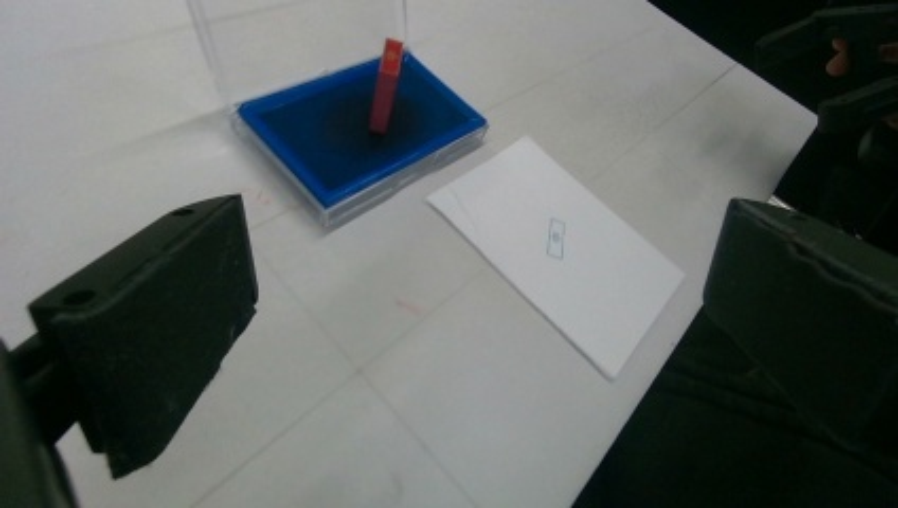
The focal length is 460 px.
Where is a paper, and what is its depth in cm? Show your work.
Position in the image: (589, 274)
Edges: (483, 164), (648, 329)
Size in the image = sqrt((648 - 483)^2 + (329 - 164)^2) = 233 px
Physical size: about 14.5 cm
Depth = focal length * physical size / size in the image = 460 * 14.5 / 233 = 28.6 cm
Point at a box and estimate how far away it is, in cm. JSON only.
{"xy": [291, 49], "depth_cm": 31.7}
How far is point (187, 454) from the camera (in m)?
0.173
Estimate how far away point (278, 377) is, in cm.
19.7
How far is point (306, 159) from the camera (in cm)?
24.9
